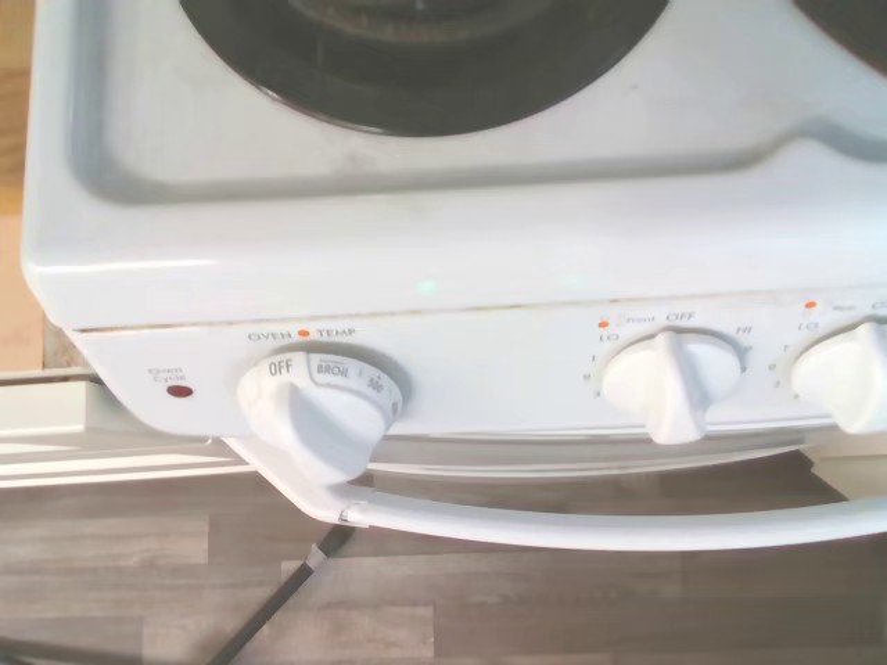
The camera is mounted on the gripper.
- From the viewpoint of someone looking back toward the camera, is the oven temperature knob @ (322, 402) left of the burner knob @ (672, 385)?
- No
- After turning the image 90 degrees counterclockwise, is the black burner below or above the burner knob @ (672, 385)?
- Below
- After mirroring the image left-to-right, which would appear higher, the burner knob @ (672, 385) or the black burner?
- The black burner
